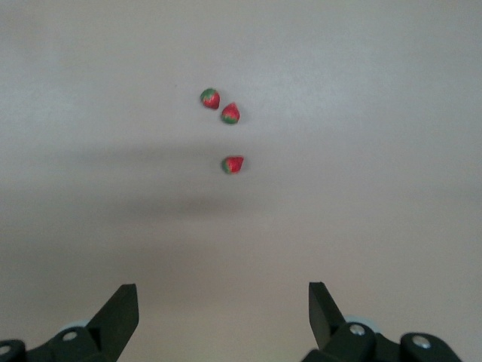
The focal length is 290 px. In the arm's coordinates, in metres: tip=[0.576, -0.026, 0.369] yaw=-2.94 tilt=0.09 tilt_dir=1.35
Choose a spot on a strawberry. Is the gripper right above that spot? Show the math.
Strawberry: pixel (209, 97)
Spot straight below the gripper: (242, 173)
Error right in the picture ≈ -0.052 m
Error up in the picture ≈ 0.132 m
Picture right, in the arm's axes = (cos(yaw), sin(yaw)) = (cos(-2.94), sin(-2.94)) = (-0.980, -0.200)
Picture up, in the arm's axes = (-sin(yaw), cos(yaw)) = (0.200, -0.980)
Move = error right · picture right + error up · picture up = -0.052 · (-0.980, -0.200) + 0.132 · (0.200, -0.980) = (0.077, -0.119) m
New position = tip + move = (0.576, -0.026) + (0.077, -0.119) = (0.653, -0.145) m
Distance to move = √(0.077² + (-0.119)²) = 0.142 m
Lined up (within 0.02 m)? 0.142 ≥ 0.02, so no
